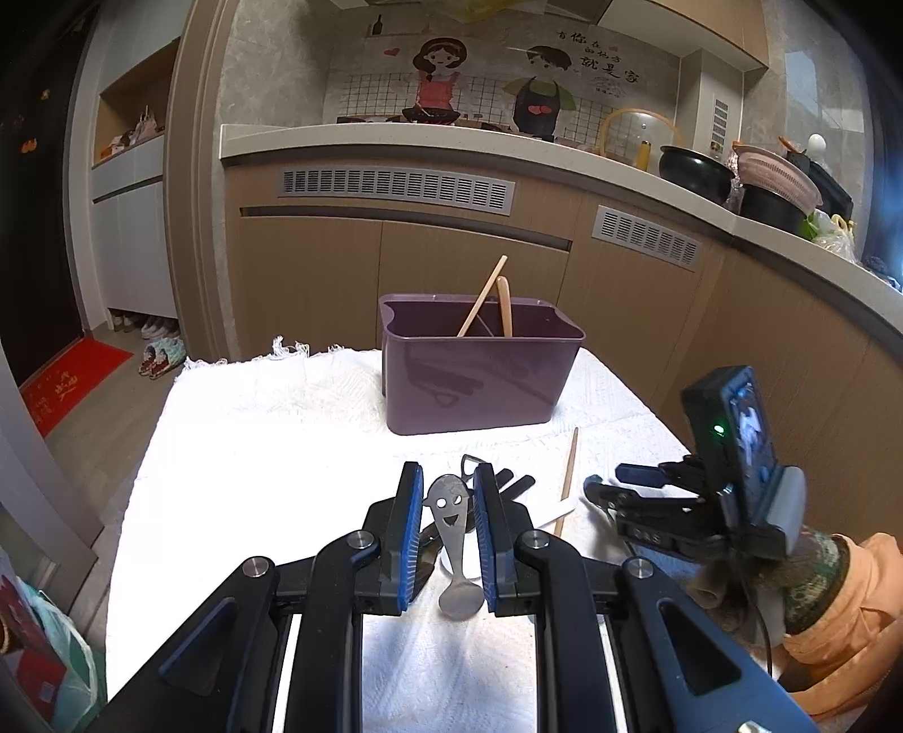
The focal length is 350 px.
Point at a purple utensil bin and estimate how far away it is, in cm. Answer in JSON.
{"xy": [443, 383], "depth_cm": 29.7}
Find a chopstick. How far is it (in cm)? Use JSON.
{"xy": [472, 309], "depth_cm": 34.5}
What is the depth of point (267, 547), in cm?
20.5
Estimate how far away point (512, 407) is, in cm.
33.8
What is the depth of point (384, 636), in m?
0.171
